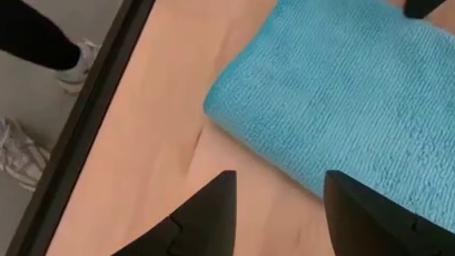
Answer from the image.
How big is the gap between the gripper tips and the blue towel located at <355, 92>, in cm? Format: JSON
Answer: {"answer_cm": 11}
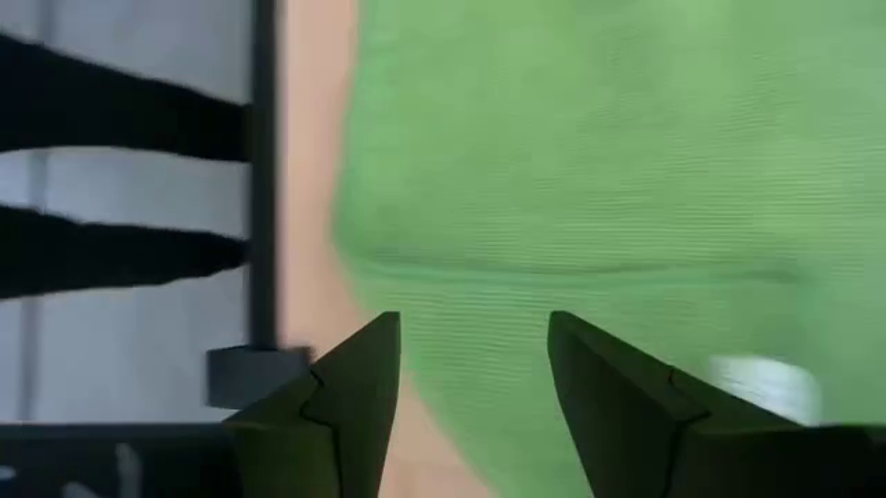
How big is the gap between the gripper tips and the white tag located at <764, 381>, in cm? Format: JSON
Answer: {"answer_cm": 9}
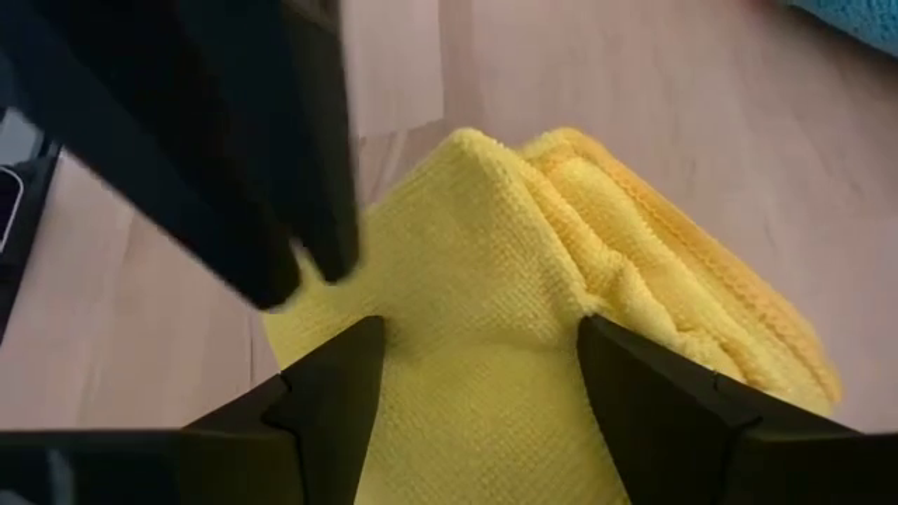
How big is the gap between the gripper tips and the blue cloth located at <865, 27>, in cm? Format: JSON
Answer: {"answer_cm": 13}
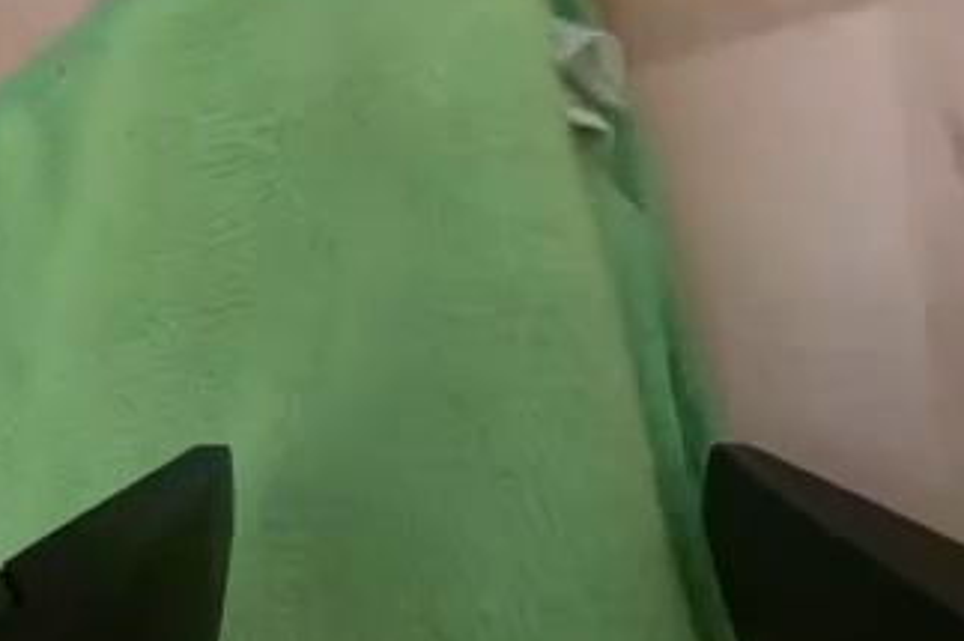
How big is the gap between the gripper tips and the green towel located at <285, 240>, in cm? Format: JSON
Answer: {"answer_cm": 5}
